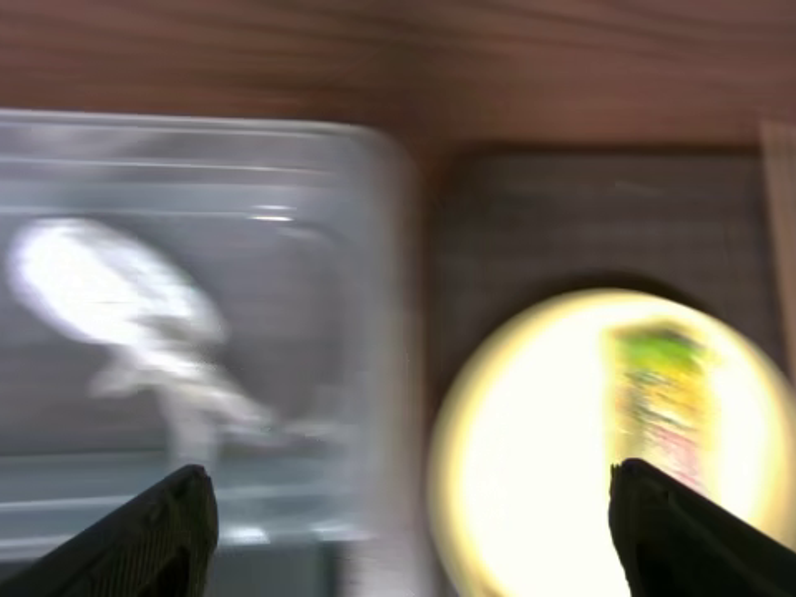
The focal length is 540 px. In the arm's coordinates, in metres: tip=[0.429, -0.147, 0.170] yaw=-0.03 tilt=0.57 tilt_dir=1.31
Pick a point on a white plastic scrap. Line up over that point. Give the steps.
White plastic scrap: pixel (121, 307)
Spot straight below the gripper: (353, 400)
Error right in the image ~ -0.106 m
Error up in the image ~ 0.043 m
Image right, in the arm's axes = (cos(yaw), sin(yaw)) = (cos(-0.03), sin(-0.03)) = (1.000, -0.030)
Image up, in the arm's axes = (-sin(yaw), cos(yaw)) = (0.030, 1.000)
Move = error right * image right + error up * image up = -0.106 * (1.000, -0.030) + 0.043 * (0.030, 1.000) = (-0.105, 0.046) m
Goal = tip + move = (0.429, -0.147) + (-0.105, 0.046) = (0.324, -0.101) m
Length of the move = sqrt((-0.105)**2 + 0.046**2) = 0.115 m
Lined up to begin with (within 0.02 m)? 0.115 >= 0.02, so no
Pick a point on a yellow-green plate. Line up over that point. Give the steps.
Yellow-green plate: pixel (621, 440)
Spot straight below the gripper: (353, 400)
Error right in the image ~ 0.139 m
Error up in the image ~ -0.020 m
Image right, in the arm's axes = (cos(yaw), sin(yaw)) = (cos(-0.03), sin(-0.03)) = (1.000, -0.030)
Image up, in the arm's axes = (-sin(yaw), cos(yaw)) = (0.030, 1.000)
Move = error right * image right + error up * image up = 0.139 * (1.000, -0.030) + (-0.020) * (0.030, 1.000) = (0.138, -0.024) m
Goal = tip + move = (0.429, -0.147) + (0.138, -0.024) = (0.567, -0.171) m
Length of the move = sqrt(0.138**2 + (-0.024)**2) = 0.140 m
Lined up to begin with (within 0.02 m)? 0.140 >= 0.02, so no
